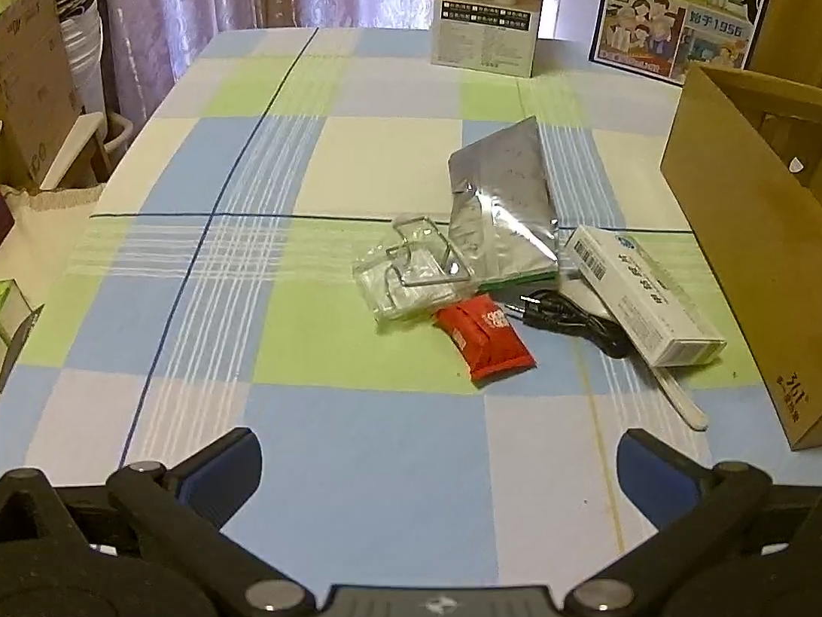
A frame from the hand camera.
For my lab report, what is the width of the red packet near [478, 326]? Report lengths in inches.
Something like 1.4 inches.

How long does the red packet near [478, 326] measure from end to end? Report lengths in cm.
About 5.6 centimetres.

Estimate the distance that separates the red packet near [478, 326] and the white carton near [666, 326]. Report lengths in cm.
Around 12.0 centimetres.

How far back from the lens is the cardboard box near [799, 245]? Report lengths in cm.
It's 31.7 centimetres away.

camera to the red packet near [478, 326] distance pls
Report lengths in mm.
Maybe 360 millimetres.

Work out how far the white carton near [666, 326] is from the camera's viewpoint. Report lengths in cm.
It's roughly 33.2 centimetres from the lens.

